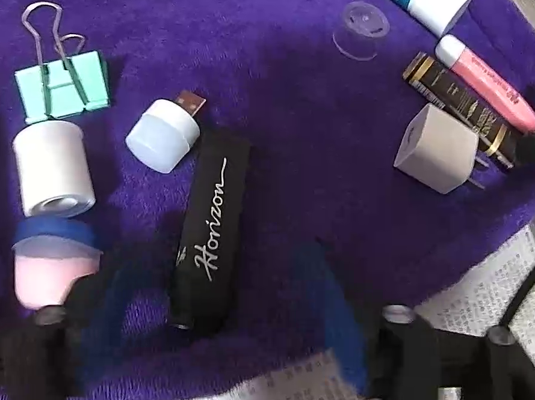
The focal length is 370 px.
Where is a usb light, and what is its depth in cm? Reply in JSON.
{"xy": [165, 134], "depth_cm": 13.9}
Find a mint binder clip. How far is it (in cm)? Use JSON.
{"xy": [63, 86], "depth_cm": 15.6}
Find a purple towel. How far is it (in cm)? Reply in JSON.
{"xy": [259, 20], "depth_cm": 19.0}
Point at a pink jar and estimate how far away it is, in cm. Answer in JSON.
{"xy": [51, 272], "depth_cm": 11.8}
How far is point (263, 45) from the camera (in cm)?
18.3
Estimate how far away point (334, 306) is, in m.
0.086
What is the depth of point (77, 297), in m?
0.081
